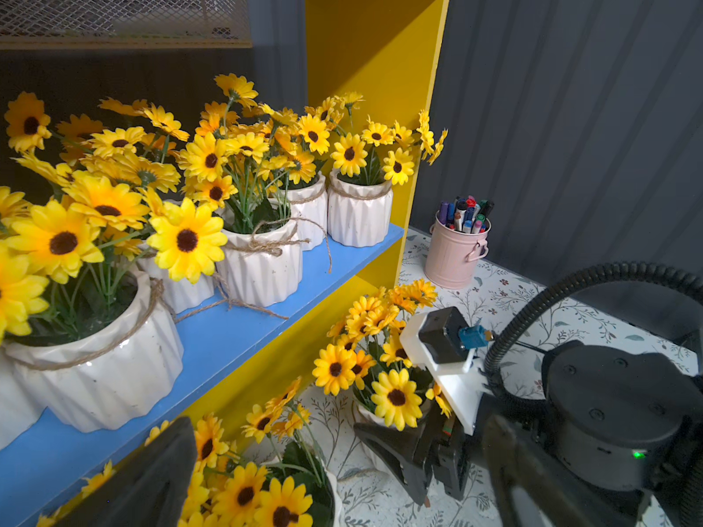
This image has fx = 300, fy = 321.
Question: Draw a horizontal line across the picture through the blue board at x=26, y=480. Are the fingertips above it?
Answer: Yes.

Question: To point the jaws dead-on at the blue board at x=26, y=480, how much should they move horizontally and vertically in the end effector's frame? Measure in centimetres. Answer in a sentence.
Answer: The sideways and vertical offset from the gripper's axis to the blue board at x=26, y=480 is 20.2 centimetres left and 11.5 centimetres down.

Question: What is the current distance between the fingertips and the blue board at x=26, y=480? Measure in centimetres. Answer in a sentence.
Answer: The blue board at x=26, y=480 is located 23.7 centimetres from the end effector's fingertips.

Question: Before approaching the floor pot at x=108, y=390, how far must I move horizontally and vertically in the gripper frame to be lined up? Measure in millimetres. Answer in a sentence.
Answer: The alignment correction needed for the floor pot at x=108, y=390 in the gripper frame is 152 millimetres left and 70 millimetres down.

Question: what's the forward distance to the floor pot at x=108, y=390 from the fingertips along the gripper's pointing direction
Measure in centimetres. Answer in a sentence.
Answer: Moving straight along its axis, the tool tip reaches the level of the floor pot at x=108, y=390 after 7.6 centimetres.

